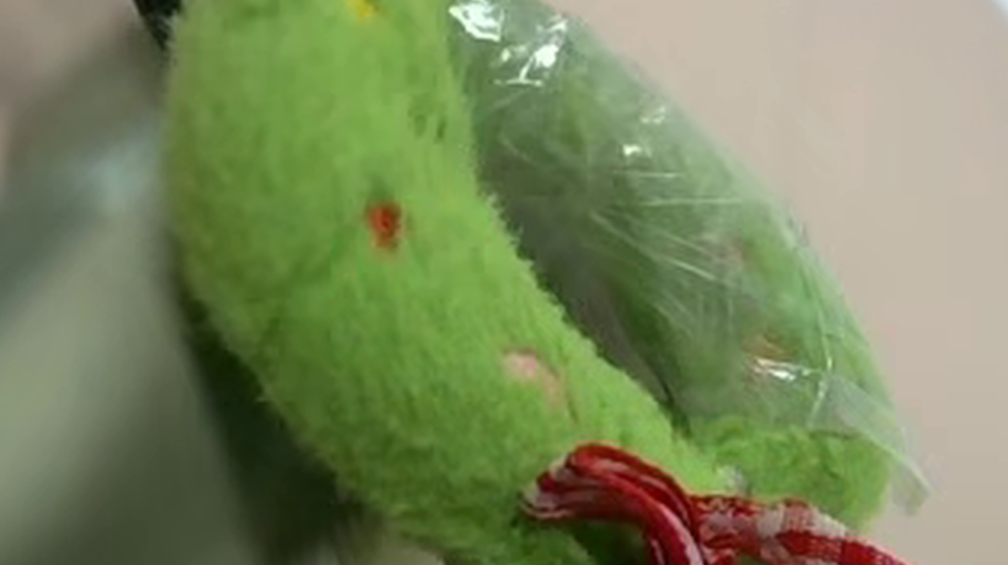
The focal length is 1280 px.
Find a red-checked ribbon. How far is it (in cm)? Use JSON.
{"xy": [698, 534], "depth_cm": 8.5}
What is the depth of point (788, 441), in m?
0.102
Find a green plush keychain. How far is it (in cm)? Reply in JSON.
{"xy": [354, 258], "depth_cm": 8.2}
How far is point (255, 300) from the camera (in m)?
0.084
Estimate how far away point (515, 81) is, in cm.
10.4
